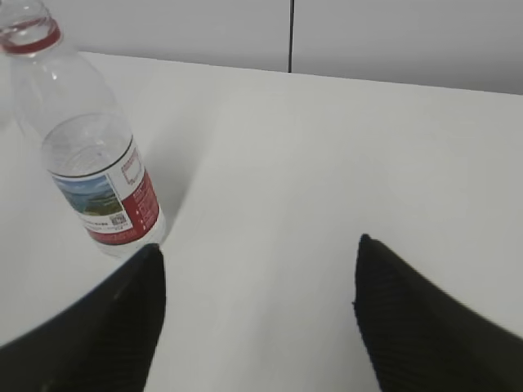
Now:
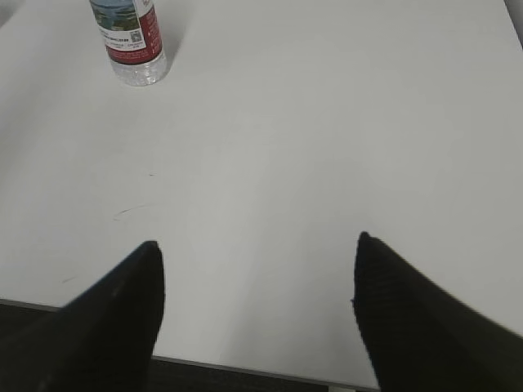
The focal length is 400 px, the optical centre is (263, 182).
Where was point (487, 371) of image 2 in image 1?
on the gripper
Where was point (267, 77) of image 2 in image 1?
[297, 254]
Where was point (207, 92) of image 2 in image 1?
[214, 278]
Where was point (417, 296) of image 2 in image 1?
on the gripper
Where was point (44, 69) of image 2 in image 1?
[11, 228]
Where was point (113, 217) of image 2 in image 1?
out of view
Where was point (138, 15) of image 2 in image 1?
[120, 199]
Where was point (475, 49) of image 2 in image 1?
out of view
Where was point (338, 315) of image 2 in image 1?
out of view
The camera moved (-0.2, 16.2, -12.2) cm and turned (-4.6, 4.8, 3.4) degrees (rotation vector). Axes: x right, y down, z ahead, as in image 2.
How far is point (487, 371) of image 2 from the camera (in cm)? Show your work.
Same point in image 1: it moves with the camera, so can't triangulate
Estimated depth: about 6.2 cm
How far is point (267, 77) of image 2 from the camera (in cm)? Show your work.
Same point in image 1: (297, 254)
Lens distortion: small
With the camera's turn undone = (297, 254) rotated by (4.6, -4.8, -3.4) degrees = (266, 220)
Parallax in y = 220 - 77 = 143 px
Pixels from centre = 220 - 182 = 38 px
Depth = (focal length * move down - pixels from centre * move ahead) / parallax = (400 * 16.2 - 38 * (-12.2)) / 143 = (6480 - (-463.6)) / 143 = 6943.6 / 143 = 48.6 cm
